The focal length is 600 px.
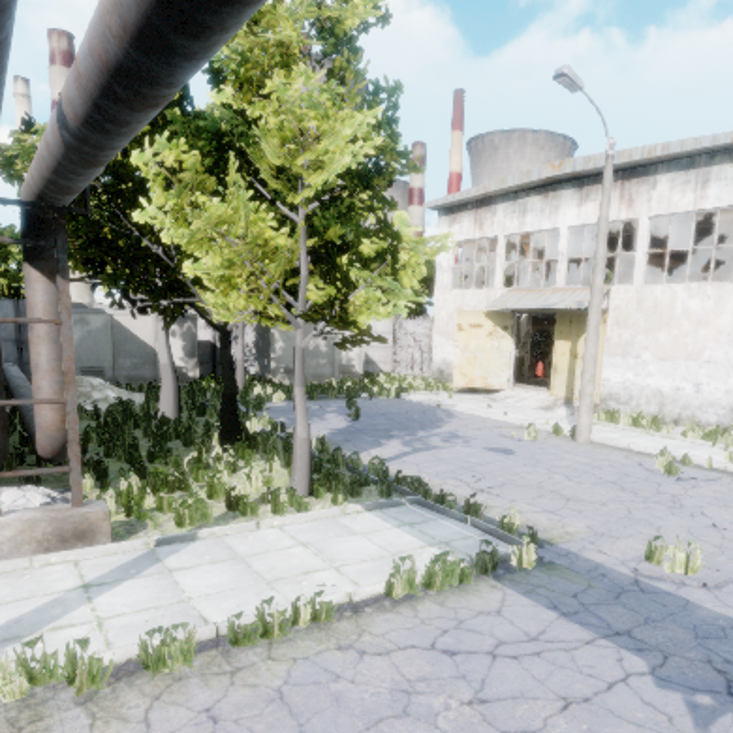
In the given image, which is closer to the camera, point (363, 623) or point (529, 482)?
point (363, 623)

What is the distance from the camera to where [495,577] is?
806cm

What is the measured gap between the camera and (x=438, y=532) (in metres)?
9.90

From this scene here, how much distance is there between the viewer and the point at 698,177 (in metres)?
21.8

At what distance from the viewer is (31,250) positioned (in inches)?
402

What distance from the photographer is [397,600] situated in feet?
24.2

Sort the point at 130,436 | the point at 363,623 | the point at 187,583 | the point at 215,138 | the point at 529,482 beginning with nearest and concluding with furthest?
1. the point at 363,623
2. the point at 187,583
3. the point at 215,138
4. the point at 529,482
5. the point at 130,436

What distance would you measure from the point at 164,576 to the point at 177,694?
9.24ft

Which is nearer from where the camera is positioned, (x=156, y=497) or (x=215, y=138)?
(x=156, y=497)

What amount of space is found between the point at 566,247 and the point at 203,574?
23544 millimetres

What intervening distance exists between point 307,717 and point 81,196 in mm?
10766

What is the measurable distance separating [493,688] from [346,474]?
8465 mm

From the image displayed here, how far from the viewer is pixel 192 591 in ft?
25.1

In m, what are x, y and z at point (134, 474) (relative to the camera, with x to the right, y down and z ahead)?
(-4.39, 2.15, 11.85)

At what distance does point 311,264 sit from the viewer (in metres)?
13.3

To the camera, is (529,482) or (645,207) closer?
(529,482)

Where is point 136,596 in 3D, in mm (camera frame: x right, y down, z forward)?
(-2828, 2897, 7475)

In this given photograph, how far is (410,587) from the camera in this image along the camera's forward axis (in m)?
7.56

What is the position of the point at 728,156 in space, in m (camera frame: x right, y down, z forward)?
(12.68, -7.20, 20.87)

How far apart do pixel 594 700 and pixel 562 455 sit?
1161cm

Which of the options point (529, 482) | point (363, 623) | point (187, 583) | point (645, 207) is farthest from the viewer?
point (645, 207)

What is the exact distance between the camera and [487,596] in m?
7.47

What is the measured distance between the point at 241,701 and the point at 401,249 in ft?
25.0
